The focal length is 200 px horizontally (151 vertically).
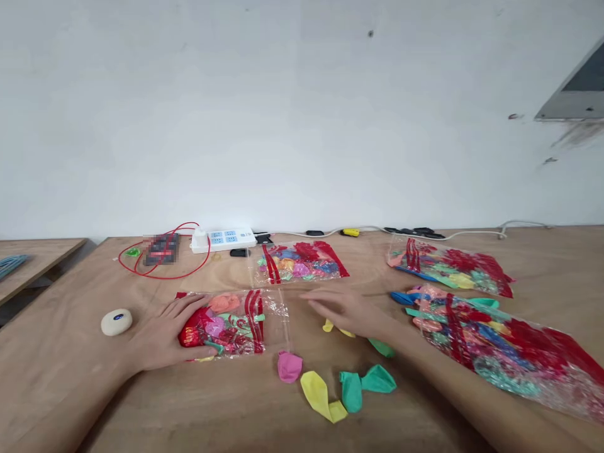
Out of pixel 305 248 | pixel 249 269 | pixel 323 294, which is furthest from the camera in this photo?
pixel 305 248

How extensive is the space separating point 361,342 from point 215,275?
1.130ft

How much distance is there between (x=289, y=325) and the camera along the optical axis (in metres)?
0.385

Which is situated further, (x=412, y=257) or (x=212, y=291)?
(x=412, y=257)

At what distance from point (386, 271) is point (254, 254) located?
34.5 cm

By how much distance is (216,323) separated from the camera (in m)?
0.327

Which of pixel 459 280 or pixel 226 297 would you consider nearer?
pixel 226 297

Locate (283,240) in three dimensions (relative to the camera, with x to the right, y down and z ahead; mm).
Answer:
(-61, 59, 627)

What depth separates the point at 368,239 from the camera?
2.331 feet

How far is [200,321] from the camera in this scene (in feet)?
1.061

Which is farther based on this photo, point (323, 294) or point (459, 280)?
point (459, 280)

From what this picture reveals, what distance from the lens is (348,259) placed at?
0.600 metres

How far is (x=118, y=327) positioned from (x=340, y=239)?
619 mm

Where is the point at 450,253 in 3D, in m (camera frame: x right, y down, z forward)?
(0.376, 0.094, 0.624)

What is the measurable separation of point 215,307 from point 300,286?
19.5 centimetres

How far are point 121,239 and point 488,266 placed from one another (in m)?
1.027

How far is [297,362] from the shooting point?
0.327 m

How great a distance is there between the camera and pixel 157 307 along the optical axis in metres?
0.364

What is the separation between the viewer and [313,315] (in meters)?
0.407

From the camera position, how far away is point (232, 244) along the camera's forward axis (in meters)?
0.556

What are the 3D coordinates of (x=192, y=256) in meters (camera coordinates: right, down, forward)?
(-0.312, 0.117, 0.521)

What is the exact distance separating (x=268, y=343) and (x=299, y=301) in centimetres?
11.4

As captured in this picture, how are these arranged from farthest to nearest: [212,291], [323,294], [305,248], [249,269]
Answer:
[305,248], [249,269], [212,291], [323,294]
